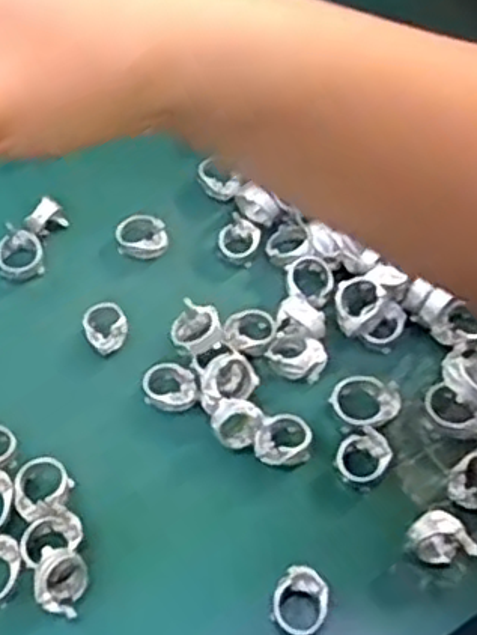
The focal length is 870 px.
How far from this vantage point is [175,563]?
1.387ft

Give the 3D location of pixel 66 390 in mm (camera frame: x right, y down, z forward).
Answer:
(-93, 39, 467)

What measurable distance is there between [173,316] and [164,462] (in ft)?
0.27

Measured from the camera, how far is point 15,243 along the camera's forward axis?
49.6 centimetres

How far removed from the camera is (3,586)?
39.7 cm

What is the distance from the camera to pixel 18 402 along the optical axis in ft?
1.54

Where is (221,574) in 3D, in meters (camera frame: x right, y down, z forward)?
(-0.009, 0.117, 0.417)

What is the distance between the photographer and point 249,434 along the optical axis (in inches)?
17.18

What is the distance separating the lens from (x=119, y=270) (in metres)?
0.49

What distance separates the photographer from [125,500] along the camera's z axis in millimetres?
438

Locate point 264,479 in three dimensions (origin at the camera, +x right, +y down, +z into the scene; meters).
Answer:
(0.011, 0.077, 0.433)

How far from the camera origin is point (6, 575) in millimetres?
400

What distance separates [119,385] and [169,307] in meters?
0.05

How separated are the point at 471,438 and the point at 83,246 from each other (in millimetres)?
232

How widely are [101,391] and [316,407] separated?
4.40 inches

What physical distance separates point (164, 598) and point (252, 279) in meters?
0.17

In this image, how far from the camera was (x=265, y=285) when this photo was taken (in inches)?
19.11
